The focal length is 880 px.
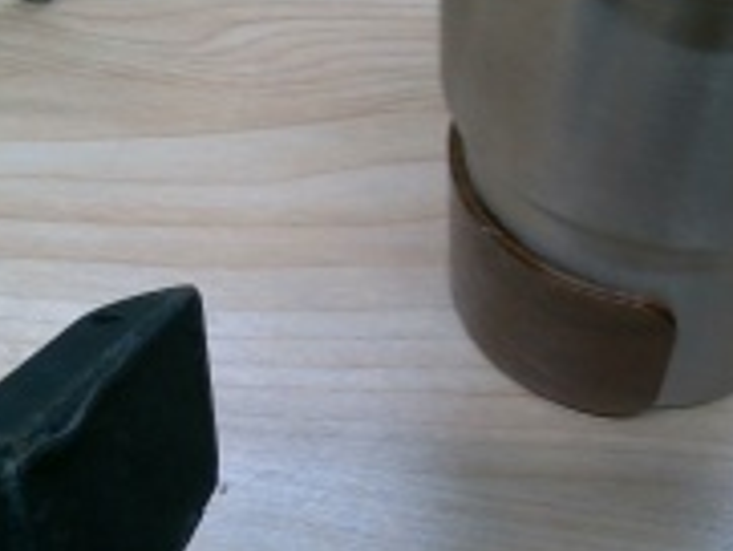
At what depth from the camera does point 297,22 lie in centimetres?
21.9

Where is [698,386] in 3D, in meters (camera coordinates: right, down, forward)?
(0.054, 0.018, 0.137)

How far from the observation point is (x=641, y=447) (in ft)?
0.458

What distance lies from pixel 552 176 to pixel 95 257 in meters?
0.099

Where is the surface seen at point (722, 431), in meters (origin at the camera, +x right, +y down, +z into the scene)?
(0.060, 0.026, 0.140)

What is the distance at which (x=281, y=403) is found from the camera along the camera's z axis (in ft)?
0.496

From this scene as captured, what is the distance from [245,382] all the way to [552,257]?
0.060 metres

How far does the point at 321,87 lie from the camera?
203 mm

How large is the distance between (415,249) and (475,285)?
30 millimetres

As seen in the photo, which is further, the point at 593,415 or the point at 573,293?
the point at 593,415

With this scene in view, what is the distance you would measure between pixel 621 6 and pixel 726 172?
0.025 m

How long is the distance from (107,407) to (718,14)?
0.065 m

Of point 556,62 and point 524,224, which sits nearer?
point 556,62

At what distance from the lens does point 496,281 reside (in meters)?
0.135

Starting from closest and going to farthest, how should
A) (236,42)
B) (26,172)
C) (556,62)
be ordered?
(556,62) → (26,172) → (236,42)

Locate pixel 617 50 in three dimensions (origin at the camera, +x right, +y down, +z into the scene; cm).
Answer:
(2.6, -2.3, 8.9)

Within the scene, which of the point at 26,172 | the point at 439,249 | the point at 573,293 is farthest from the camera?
the point at 26,172

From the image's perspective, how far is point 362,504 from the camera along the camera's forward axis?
5.43 inches

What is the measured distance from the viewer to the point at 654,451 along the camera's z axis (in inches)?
5.45

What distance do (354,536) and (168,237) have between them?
7.3cm

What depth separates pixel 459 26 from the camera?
0.358 feet

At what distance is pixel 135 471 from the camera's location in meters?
0.079
